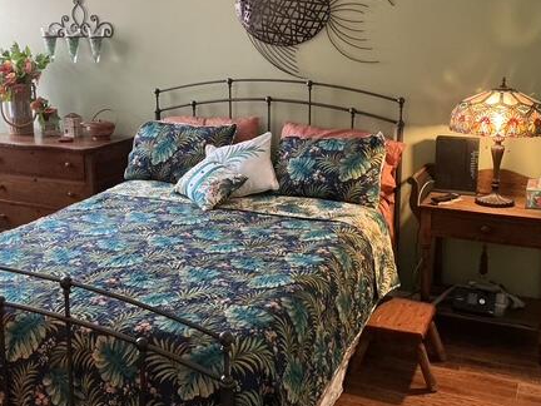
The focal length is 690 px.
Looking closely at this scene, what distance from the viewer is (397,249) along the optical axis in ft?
12.6

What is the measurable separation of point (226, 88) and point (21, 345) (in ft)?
7.57

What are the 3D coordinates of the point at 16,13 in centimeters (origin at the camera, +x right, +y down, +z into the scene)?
(-171, -128, 454)

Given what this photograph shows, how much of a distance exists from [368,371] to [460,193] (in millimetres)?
1008

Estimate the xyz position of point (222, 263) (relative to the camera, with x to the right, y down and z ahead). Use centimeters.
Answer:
(-18, 23, 257)

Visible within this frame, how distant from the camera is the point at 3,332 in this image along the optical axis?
84.0 inches

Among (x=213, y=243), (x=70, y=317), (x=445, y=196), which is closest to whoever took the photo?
(x=70, y=317)

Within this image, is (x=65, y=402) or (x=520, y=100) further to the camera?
(x=520, y=100)

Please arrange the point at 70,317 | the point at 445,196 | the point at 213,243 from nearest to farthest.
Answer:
the point at 70,317 → the point at 213,243 → the point at 445,196

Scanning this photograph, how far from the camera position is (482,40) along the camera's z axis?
3.46m

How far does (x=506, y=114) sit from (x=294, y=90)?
1249mm

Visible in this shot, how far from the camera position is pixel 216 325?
6.81ft

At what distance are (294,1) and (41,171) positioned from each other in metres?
1.82

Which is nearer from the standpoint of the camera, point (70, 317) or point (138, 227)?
point (70, 317)

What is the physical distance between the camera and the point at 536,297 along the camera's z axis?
364cm

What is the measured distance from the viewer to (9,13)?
4.57 meters

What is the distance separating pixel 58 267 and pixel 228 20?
202cm

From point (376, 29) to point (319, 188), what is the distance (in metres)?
0.94

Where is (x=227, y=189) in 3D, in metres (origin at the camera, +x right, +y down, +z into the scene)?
(-0.21, -0.06, 3.36)

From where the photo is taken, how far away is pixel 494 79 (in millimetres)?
3485

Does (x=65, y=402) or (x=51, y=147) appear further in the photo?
(x=51, y=147)

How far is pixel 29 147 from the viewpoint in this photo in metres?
4.11

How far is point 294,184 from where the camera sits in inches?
136
